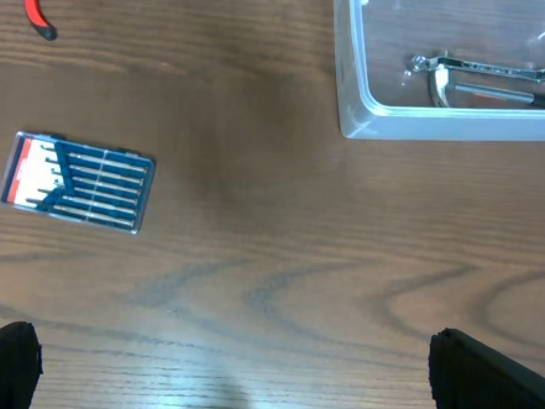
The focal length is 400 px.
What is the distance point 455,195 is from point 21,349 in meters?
0.398

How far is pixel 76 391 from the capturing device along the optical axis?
1.087ft

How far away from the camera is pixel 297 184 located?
0.387m

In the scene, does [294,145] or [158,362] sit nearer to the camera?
[158,362]

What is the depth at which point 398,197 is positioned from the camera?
398 mm

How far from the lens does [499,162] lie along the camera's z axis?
0.418m

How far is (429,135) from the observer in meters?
0.389

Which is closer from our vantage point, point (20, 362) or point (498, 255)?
point (20, 362)

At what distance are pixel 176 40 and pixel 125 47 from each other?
51mm

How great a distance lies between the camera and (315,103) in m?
0.403

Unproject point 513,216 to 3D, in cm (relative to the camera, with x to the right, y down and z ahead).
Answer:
(23.3, 1.2, 41.0)

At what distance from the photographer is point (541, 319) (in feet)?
1.299

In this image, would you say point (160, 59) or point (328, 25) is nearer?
point (160, 59)

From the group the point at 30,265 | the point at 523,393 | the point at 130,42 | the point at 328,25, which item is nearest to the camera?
the point at 523,393

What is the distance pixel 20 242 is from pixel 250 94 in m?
0.257

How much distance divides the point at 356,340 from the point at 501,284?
0.149 metres

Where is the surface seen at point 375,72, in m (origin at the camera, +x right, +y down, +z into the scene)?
(0.103, -0.134, 0.416)

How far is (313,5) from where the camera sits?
0.421 m

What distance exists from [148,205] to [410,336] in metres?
0.269

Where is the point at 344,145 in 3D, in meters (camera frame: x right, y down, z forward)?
(0.069, -0.058, 0.400)

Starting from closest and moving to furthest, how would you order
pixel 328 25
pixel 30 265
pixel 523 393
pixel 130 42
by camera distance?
pixel 523 393 → pixel 30 265 → pixel 130 42 → pixel 328 25

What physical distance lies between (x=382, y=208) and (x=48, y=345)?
32.9cm

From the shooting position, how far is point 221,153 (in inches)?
15.07
